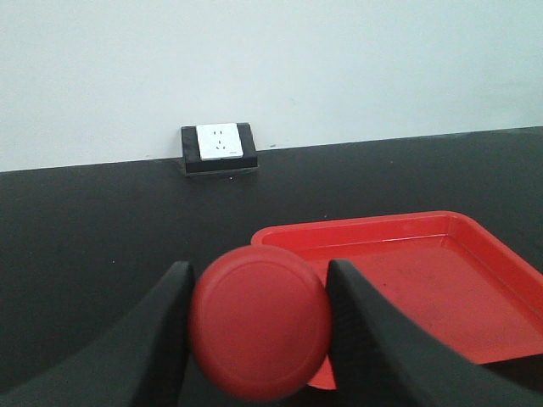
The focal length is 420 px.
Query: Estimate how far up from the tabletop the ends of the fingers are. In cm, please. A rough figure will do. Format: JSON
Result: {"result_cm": 27}
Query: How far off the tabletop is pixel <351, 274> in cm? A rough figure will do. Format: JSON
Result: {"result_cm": 29}
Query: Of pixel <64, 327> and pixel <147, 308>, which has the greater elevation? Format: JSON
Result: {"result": "pixel <147, 308>"}
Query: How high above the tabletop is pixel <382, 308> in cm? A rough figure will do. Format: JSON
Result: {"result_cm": 29}
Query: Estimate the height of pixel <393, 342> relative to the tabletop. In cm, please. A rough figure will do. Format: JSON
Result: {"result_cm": 29}
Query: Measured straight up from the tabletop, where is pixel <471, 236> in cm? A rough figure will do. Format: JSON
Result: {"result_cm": 2}
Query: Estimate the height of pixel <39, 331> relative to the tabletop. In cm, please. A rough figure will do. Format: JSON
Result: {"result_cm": 0}
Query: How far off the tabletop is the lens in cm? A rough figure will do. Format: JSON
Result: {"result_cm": 35}
